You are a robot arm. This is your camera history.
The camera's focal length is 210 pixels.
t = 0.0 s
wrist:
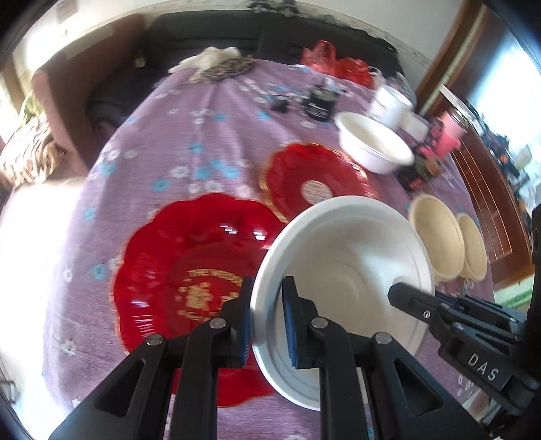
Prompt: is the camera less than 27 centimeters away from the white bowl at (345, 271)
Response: yes

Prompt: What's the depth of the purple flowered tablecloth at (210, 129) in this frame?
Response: 31.0 centimeters

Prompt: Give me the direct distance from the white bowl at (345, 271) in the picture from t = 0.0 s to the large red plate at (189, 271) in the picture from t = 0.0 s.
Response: 15.9 centimeters

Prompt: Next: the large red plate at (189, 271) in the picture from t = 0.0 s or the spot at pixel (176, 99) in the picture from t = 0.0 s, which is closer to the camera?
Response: the large red plate at (189, 271) in the picture from t = 0.0 s

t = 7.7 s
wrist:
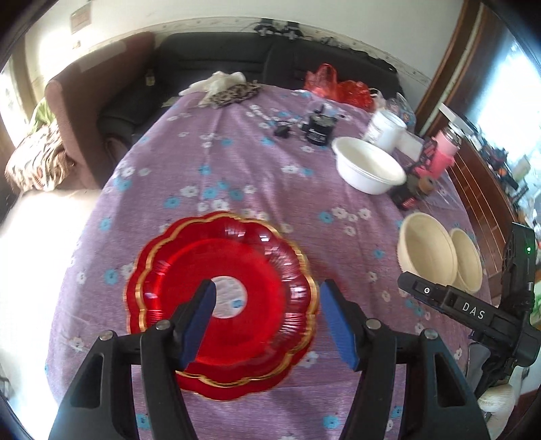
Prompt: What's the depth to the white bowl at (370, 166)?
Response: 39.3 centimeters

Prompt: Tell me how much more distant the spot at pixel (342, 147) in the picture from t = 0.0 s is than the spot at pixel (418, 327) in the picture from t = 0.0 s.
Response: 21.3 centimeters

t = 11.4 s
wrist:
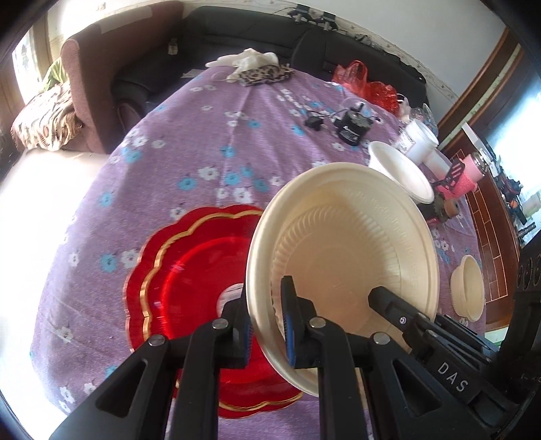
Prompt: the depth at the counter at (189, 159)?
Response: 26.8 centimeters

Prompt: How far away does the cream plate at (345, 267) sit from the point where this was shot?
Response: 14.7 centimeters

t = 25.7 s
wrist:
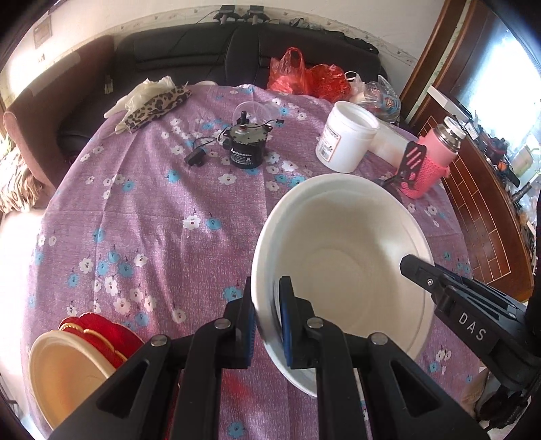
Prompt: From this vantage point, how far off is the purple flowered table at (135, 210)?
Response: 25.4 centimeters

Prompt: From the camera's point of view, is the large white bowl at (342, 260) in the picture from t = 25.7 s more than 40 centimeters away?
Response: no

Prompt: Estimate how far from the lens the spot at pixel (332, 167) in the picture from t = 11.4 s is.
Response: 11.8 centimeters

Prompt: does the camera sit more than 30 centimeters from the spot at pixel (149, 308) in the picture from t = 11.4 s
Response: no

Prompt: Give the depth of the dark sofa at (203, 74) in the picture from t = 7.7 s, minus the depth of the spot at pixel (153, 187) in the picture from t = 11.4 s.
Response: 82.6 centimeters

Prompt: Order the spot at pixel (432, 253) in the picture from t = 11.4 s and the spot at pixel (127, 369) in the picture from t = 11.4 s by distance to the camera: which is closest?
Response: the spot at pixel (127, 369) in the picture from t = 11.4 s

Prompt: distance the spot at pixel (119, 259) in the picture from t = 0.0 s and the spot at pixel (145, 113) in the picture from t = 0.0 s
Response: 28.5 centimeters

